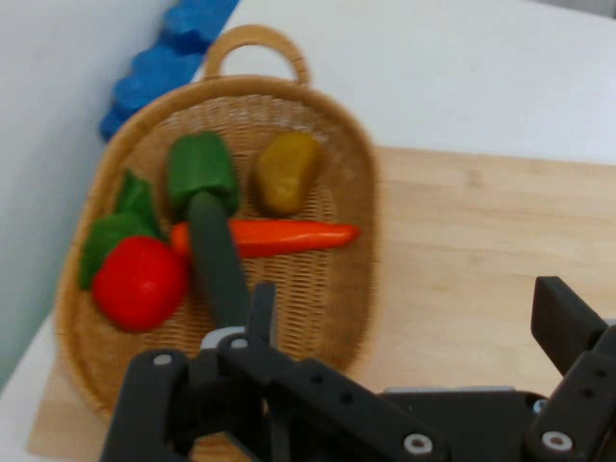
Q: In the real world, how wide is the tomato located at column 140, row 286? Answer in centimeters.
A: 7.4
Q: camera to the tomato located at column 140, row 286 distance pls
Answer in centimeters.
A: 48.3
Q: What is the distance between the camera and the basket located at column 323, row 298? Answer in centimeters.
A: 54.1
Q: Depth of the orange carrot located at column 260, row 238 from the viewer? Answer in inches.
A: 21.4
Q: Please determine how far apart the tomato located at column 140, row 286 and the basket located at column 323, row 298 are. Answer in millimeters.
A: 165
